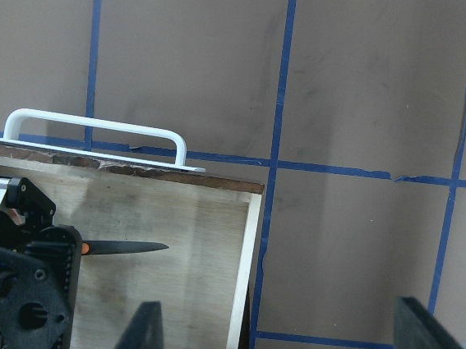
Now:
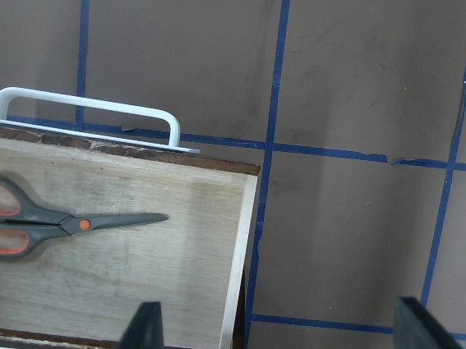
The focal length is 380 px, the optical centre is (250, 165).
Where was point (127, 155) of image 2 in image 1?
[135, 175]
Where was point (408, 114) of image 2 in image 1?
[411, 132]
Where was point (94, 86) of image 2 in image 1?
[102, 106]
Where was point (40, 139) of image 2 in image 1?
[51, 159]
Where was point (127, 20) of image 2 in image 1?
[136, 41]
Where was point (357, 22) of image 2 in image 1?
[359, 43]
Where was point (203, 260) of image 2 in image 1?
[208, 277]
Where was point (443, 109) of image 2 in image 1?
[445, 127]
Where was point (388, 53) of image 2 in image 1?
[390, 73]
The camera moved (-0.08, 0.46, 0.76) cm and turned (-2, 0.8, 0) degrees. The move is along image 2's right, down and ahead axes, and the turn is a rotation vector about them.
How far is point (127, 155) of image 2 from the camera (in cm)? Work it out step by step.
Match in image 1: (135, 175)
Lens distortion: small
With the camera's turn undone = (135, 175) rotated by (2, -0.8, 0) degrees = (129, 162)
Disparity in y = 162 - 155 = 7 px, too small to triangulate
Estimated depth ~ 29.9 cm
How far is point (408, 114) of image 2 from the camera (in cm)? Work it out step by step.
Match in image 1: (411, 132)
Lens distortion: small
With the camera's turn undone = (411, 132) rotated by (2, -0.8, 0) degrees = (405, 119)
Disparity in y = 119 - 114 = 5 px, too small to triangulate
Estimated depth ~ 48.4 cm
